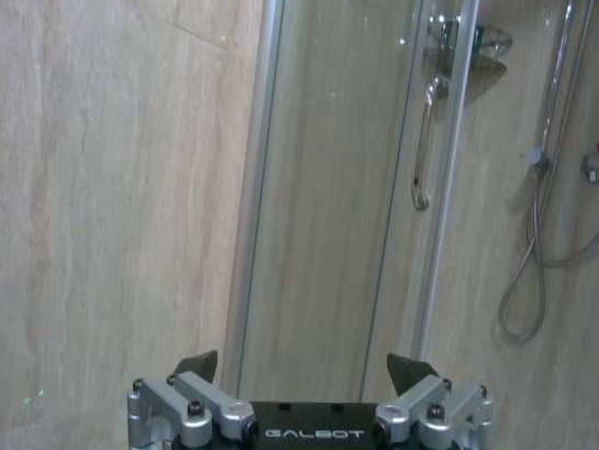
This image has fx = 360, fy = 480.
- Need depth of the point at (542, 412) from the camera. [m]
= 1.116
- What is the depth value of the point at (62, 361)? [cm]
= 63.4
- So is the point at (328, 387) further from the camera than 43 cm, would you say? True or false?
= True.
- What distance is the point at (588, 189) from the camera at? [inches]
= 42.5
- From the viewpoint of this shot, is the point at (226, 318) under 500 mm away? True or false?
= False.
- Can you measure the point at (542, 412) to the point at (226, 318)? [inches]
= 39.5
